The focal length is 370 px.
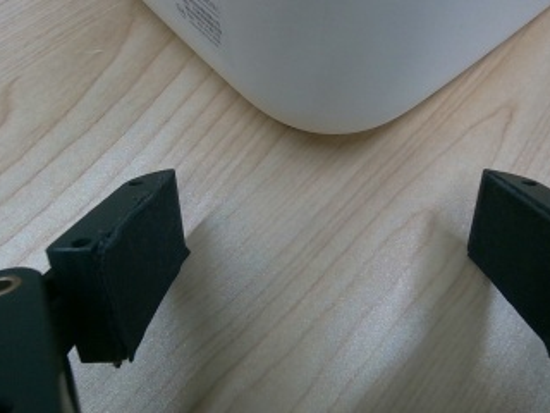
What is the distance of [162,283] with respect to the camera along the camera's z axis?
90mm

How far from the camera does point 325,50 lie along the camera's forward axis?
7.7cm

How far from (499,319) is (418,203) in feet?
0.136

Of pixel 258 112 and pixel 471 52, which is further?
pixel 258 112

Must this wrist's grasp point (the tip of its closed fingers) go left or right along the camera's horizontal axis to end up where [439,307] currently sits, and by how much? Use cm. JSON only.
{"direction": "right", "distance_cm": 3.5}

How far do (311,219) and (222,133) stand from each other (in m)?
0.044

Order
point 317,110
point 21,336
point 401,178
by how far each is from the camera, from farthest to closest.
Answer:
point 401,178 → point 317,110 → point 21,336

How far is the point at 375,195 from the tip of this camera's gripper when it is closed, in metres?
0.024

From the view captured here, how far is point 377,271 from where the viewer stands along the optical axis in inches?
4.36

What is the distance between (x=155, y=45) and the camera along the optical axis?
148 millimetres

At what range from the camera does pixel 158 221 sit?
8.8 centimetres

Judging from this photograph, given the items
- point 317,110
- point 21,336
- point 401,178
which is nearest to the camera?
point 21,336

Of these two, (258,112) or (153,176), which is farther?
(258,112)

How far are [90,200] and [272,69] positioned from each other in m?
0.074

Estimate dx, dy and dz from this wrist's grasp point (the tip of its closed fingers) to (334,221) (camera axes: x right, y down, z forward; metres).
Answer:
(0.006, 0.009, 0.011)

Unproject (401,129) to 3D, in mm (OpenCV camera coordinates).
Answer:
(45, -27, 129)

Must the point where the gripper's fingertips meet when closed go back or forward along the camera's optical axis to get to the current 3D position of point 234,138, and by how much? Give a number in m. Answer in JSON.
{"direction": "forward", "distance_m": 0.023}

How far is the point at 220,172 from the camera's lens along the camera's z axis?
12.5 centimetres

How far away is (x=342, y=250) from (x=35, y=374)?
0.269 ft

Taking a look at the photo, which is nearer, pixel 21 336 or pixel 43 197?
pixel 21 336

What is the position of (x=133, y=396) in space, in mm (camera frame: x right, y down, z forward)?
(-37, 50, 101)

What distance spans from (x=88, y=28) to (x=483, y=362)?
0.182m

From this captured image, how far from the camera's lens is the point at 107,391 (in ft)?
0.335

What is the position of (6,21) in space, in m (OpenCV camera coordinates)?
(-0.106, -0.073, 0.155)

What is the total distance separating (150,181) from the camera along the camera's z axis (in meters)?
0.093

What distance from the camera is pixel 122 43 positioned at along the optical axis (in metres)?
0.149

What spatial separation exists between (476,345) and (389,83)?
7.6 centimetres
